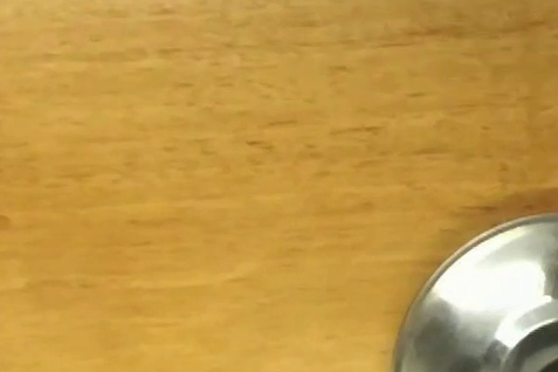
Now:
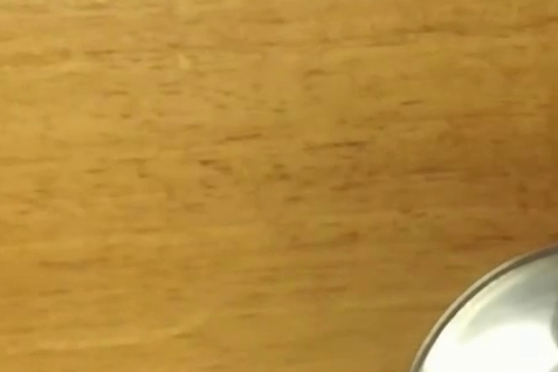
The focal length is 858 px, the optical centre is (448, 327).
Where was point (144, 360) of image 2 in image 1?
[209, 297]
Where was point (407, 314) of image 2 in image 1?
[409, 267]
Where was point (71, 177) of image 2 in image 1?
[150, 153]
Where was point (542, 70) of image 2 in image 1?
[525, 68]
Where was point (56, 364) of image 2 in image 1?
[144, 298]
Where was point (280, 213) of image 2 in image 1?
[311, 185]
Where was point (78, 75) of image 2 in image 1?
[153, 70]
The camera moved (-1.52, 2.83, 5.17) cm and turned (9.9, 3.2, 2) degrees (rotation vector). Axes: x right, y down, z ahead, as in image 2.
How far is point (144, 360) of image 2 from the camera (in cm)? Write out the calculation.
Match in image 1: (209, 297)
Lens distortion: small
Without the rotation = (209, 297) rotated by (-9.9, -3.2, -2) degrees = (155, 456)
Disparity in y = 456 − 360 = 96 px
Pixels from centre = 456 − 327 = 129 px
Depth = (focal length × move down − pixels from centre × move ahead) / disparity = (858 × 2.83 − 129 × 5.17) / 96 = (2428.14 − 666.93) / 96 = 1761.21 / 96 = 18.3 cm
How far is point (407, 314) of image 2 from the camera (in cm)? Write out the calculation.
Match in image 1: (409, 267)
Lens distortion: small
Without the rotation = (409, 267) rotated by (-9.9, -3.2, -2) degrees = (361, 418)
Disparity in y = 418 − 314 = 104 px
Pixels from centre = 418 − 327 = 91 px
Depth = (focal length × move down − pixels from centre × move ahead) / disparity = (858 × 2.83 − 91 × 5.17) / 104 = (2428.14 − 470.47) / 104 = 1957.67 / 104 = 18.8 cm
